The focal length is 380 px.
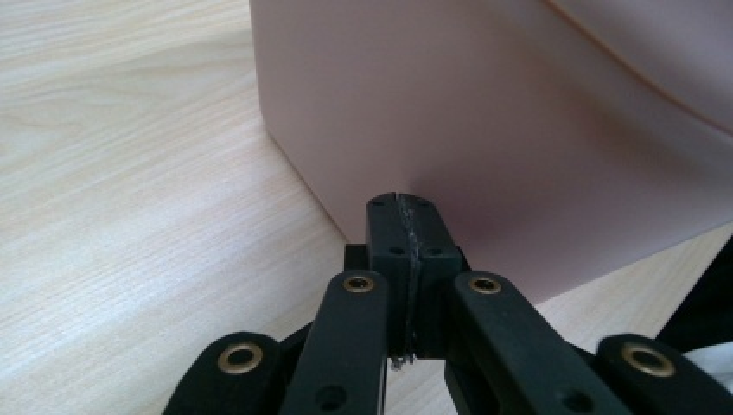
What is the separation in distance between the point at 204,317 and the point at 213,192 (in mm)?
56

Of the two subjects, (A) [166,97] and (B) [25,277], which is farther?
(A) [166,97]

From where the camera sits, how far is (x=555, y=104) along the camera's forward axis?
0.062 m

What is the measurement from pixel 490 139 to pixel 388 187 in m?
0.043

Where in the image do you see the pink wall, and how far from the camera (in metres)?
[484,121], 0.074 metres

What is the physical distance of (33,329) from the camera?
0.129 m

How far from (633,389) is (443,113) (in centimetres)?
5.8

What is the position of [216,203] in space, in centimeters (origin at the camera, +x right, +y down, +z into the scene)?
(-6.6, -0.2, 16.6)

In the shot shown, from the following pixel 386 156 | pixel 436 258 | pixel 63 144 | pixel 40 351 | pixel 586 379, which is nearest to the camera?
pixel 586 379

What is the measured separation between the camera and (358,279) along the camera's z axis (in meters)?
0.075

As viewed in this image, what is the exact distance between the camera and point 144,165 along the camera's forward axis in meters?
0.169

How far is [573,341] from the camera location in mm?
163

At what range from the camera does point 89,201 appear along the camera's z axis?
6.12 inches

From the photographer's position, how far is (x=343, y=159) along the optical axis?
131 mm

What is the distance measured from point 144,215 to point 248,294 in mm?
57

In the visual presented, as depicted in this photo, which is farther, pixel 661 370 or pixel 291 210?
pixel 291 210

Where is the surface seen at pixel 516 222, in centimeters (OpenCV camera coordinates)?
(3.3, 0.3, 8.1)

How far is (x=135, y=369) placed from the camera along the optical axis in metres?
0.129
